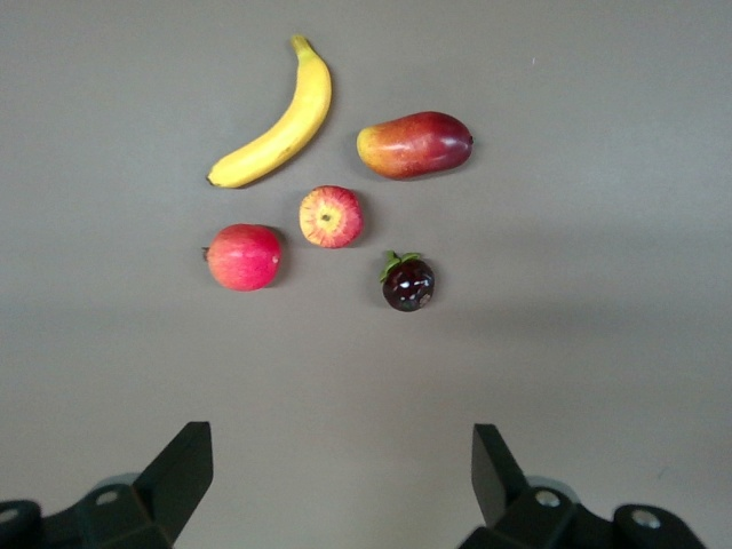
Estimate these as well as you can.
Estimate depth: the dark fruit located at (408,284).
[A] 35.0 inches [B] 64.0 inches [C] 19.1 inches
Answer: C
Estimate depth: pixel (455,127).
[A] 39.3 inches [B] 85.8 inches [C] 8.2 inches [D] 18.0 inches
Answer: D
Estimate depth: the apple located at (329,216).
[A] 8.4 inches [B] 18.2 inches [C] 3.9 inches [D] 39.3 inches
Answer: B
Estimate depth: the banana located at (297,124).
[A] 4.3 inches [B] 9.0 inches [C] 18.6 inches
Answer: C
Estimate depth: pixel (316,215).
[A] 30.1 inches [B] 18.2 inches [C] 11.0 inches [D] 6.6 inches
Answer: B
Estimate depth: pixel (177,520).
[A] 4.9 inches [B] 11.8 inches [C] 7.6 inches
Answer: A
